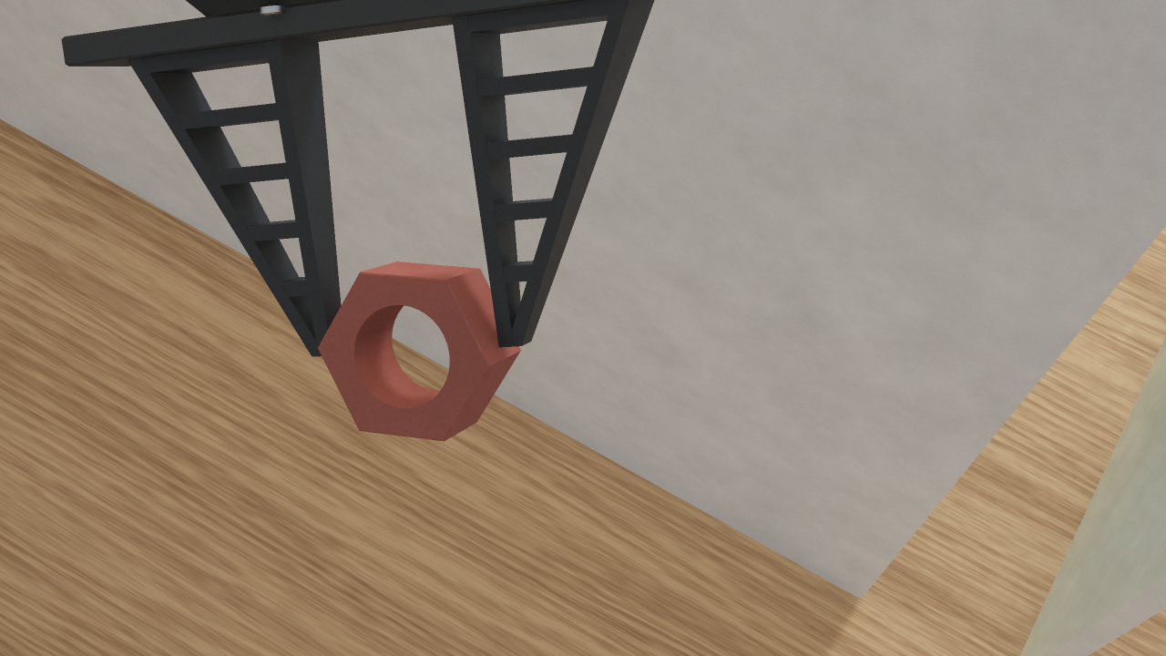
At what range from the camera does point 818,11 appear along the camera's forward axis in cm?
73.0

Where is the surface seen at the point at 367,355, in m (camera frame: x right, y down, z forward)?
(-0.043, 0.006, 0.299)

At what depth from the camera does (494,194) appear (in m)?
0.283

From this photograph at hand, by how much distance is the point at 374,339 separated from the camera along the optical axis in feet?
0.990

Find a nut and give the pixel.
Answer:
[377,367]

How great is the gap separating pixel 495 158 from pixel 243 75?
928 millimetres

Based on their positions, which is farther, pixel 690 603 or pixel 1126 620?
pixel 690 603

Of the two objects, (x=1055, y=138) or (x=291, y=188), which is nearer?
(x=291, y=188)

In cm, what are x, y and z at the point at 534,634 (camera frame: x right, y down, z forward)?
(-4.5, 28.5, 138.4)

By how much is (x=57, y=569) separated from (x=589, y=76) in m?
1.259

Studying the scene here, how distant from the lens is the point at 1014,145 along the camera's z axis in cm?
73.5

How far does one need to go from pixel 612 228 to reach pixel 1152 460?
21.80 inches

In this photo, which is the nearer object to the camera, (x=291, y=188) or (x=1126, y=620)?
(x=291, y=188)

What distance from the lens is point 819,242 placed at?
91.0cm

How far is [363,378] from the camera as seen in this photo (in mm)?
295

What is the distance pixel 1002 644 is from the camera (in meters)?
1.393

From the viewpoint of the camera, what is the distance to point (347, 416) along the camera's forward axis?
4.814ft

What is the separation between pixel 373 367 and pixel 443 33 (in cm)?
67.2
